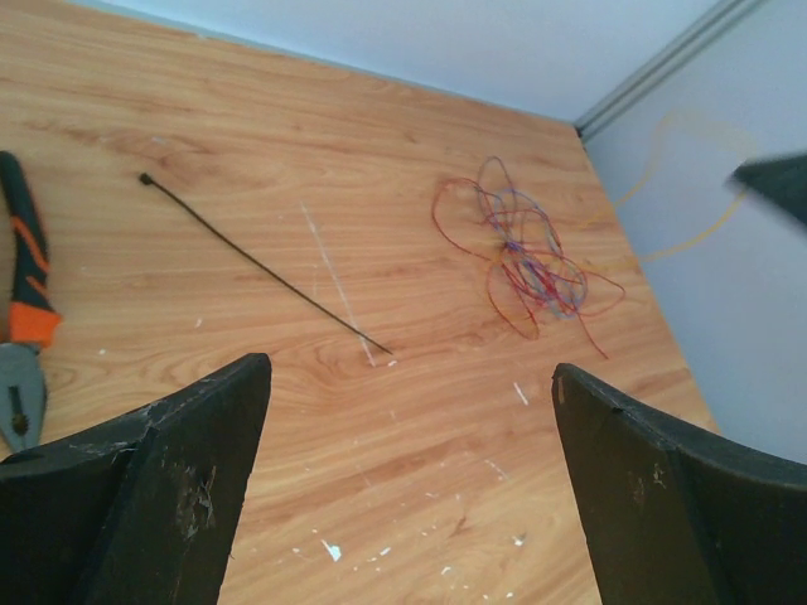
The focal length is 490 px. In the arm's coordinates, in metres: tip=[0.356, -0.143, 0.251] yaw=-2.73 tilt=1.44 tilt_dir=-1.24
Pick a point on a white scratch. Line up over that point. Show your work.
White scratch: pixel (312, 226)
Where the gripper would land: (228, 492)
Gap right in the picture ≈ 0.026 m
Gap up in the picture ≈ 0.236 m
Picture right, in the arm's axes = (cos(yaw), sin(yaw)) = (cos(-2.73), sin(-2.73)) = (-0.916, -0.400)
Picture up, in the arm's axes = (-sin(yaw), cos(yaw)) = (0.400, -0.916)
Move = gap right · picture right + gap up · picture up = 0.026 · (-0.916, -0.400) + 0.236 · (0.400, -0.916) = (0.071, -0.227) m
Target = tip + move = (0.356, -0.143) + (0.071, -0.227) = (0.427, -0.370) m
Length of the move = √(0.071² + (-0.227)²) = 0.238 m
Lined up already (within 0.02 m)? 0.238 ≥ 0.02, so no
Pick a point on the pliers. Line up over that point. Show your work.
Pliers: pixel (34, 320)
Where the gripper would land: (228, 492)
Gap right in the picture ≈ -0.135 m
Gap up in the picture ≈ 0.078 m
Picture right, in the arm's axes = (cos(yaw), sin(yaw)) = (cos(-2.73), sin(-2.73)) = (-0.916, -0.400)
Picture up, in the arm's axes = (-sin(yaw), cos(yaw)) = (0.400, -0.916)
Move = gap right · picture right + gap up · picture up = -0.135 · (-0.916, -0.400) + 0.078 · (0.400, -0.916) = (0.155, -0.017) m
Target = tip + move = (0.356, -0.143) + (0.155, -0.017) = (0.511, -0.160) m
Length of the move = √(0.155² + (-0.017)²) = 0.156 m
Lined up already (within 0.02 m)? 0.156 ≥ 0.02, so no
